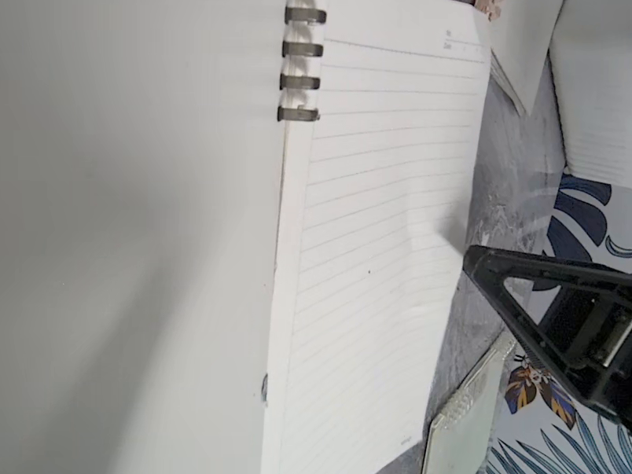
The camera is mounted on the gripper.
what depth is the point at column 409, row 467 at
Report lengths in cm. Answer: About 42.2 cm
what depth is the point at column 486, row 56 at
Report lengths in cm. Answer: About 35.4 cm
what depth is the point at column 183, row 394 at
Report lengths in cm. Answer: About 16.9 cm
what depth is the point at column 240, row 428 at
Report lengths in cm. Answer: About 20.0 cm
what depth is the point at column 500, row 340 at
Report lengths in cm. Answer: About 60.1 cm
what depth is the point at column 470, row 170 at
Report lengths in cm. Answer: About 38.2 cm
